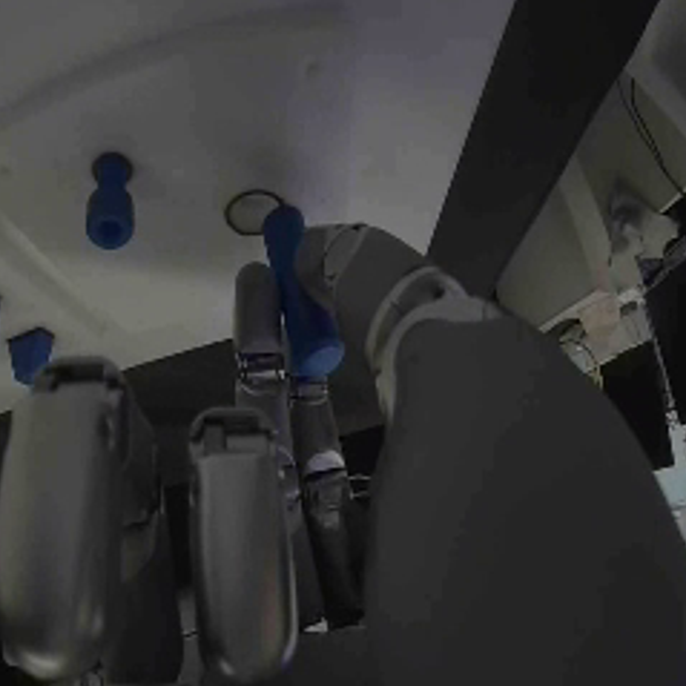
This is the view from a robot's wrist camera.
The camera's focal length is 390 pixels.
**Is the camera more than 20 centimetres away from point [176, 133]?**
nope

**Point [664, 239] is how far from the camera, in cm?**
It's roughly 78.8 centimetres from the lens.

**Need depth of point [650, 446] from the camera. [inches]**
Maybe 37.3 inches.

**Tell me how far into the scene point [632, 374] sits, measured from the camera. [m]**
That's 1.054 metres.

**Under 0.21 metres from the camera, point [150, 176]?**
yep

